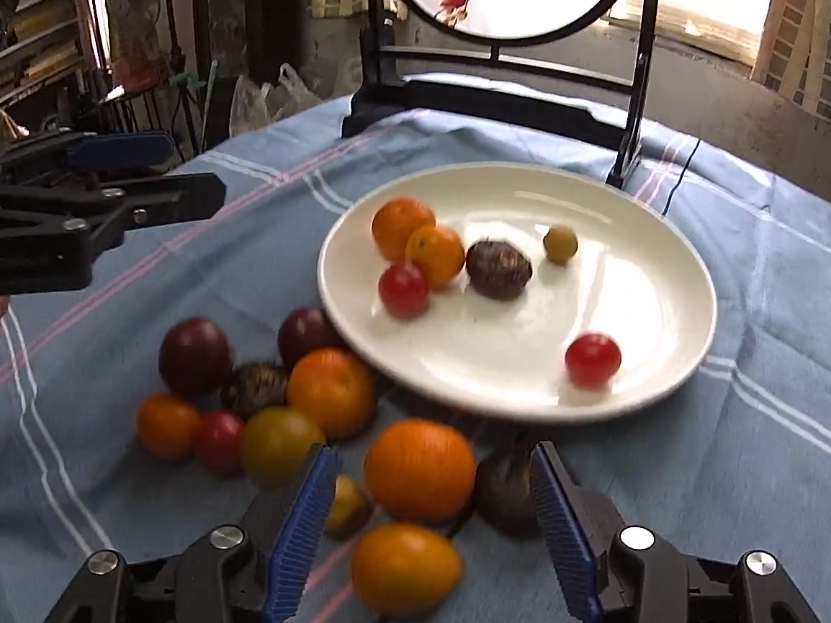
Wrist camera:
Name the smaller of the two real objects: the dark brown wrinkled fruit seen at (497,267) or the tomato seen at (593,358).
[A] the tomato [B] the dark brown wrinkled fruit
A
To sit in the horizontal centre of the image, should the white plate seen at (637,283) move right or left?
[A] left [B] right
A
Which way along the image's horizontal axis does the dark brown wrinkled fruit seen at (497,267) need to go to meet the white plate seen at (637,283)? Pick left or right.
[A] right [B] left
A
What should the robot do to move the tomato seen at (593,358) to where the white plate seen at (637,283) is? Give the distances along the camera's left/right, up/down and forward/back.
[A] right by 6 cm, down by 5 cm, forward by 7 cm [B] right by 6 cm, up by 5 cm, forward by 7 cm [C] left by 6 cm, down by 5 cm, forward by 7 cm [D] left by 6 cm, up by 5 cm, forward by 7 cm
B
